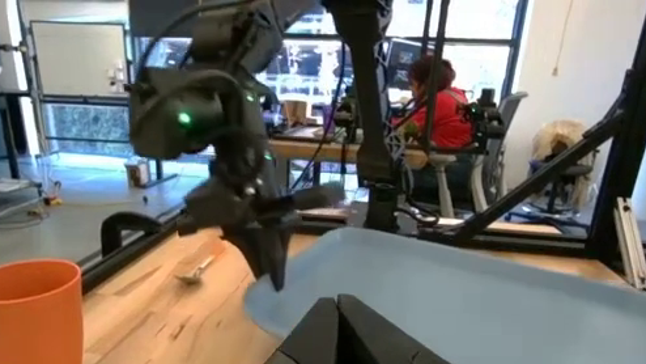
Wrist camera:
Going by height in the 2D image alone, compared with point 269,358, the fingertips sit higher.
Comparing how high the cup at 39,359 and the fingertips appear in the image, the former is lower.
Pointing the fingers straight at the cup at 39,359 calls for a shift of 20.8cm to the left and 14.1cm down.
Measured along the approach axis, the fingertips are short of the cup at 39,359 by 17.5cm.
